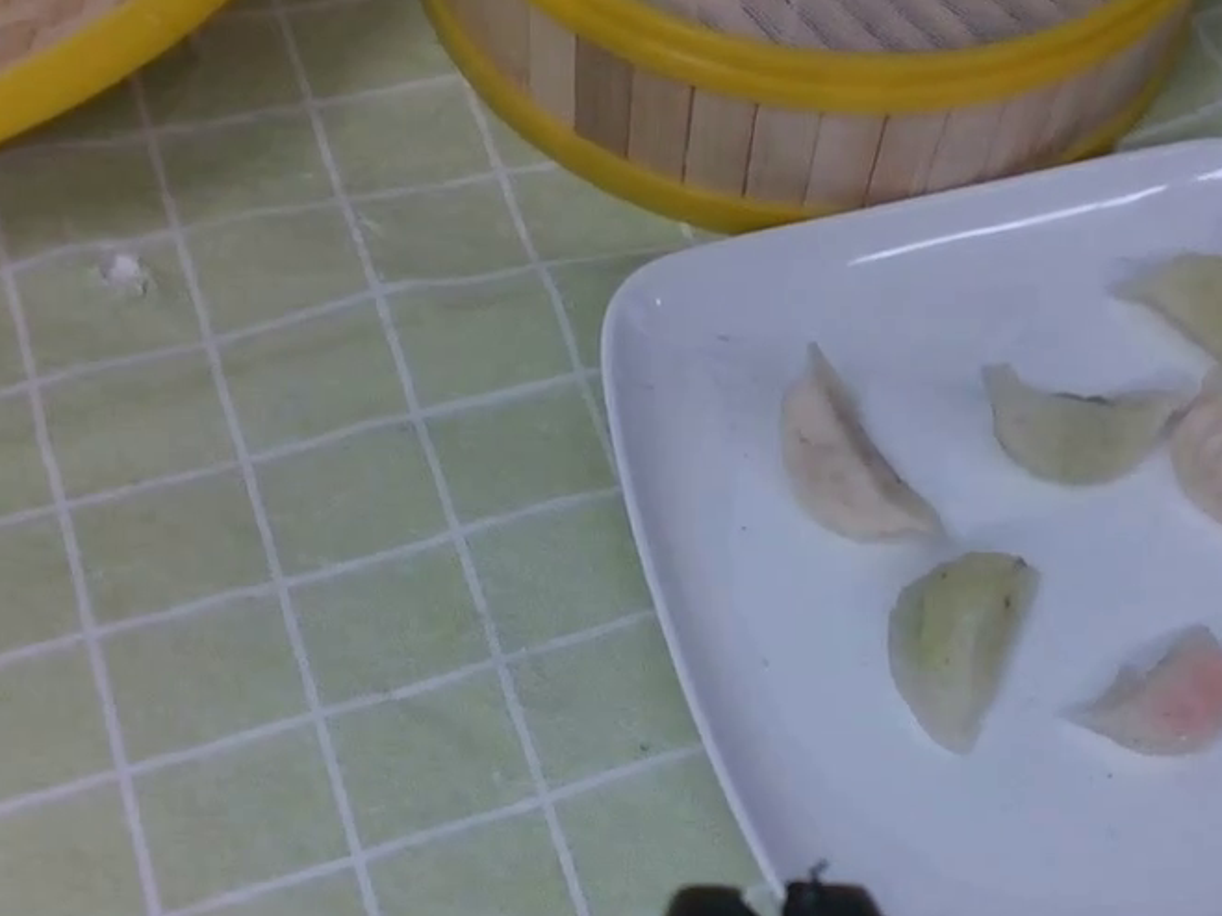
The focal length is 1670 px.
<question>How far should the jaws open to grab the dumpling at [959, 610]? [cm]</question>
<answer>about 3.2 cm</answer>
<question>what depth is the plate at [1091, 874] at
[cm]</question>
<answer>about 41.8 cm</answer>
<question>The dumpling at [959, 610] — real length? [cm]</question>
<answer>about 4.8 cm</answer>
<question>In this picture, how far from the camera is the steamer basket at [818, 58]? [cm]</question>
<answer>about 44.6 cm</answer>
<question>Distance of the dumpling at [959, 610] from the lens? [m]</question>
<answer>about 0.424 m</answer>
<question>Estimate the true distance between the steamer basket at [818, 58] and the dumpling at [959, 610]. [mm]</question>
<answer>about 152 mm</answer>
